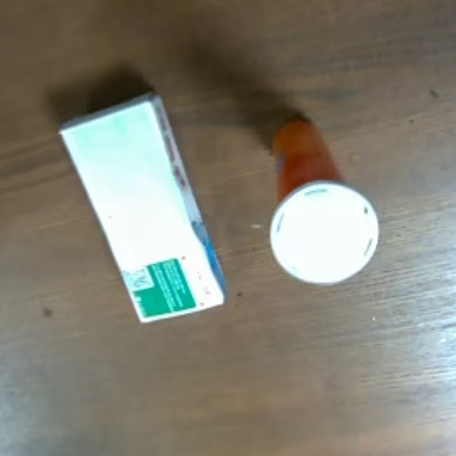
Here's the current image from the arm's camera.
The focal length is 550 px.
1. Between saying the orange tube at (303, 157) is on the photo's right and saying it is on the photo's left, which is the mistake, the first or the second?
The second
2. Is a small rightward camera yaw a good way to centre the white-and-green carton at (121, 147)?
No
